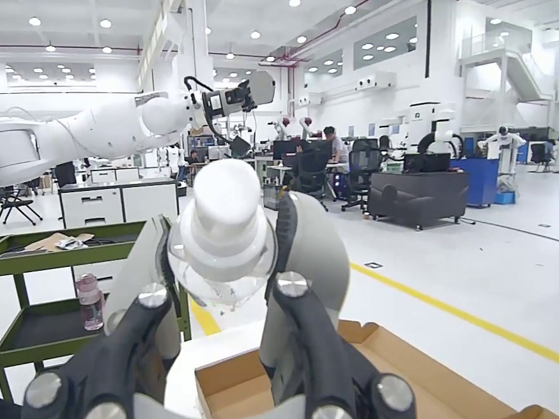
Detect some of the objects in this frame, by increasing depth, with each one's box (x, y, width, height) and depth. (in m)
1. pink water bottle: [75, 273, 29, 58], 1.150 m
2. white drawer cabinet: [61, 188, 63, 39], 1.816 m
3. white drawer cabinet: [122, 184, 56, 38], 1.913 m
4. black office chair: [342, 139, 41, 73], 4.005 m
5. black office chair: [291, 149, 37, 62], 4.397 m
6. black office chair: [530, 142, 23, 30], 4.575 m

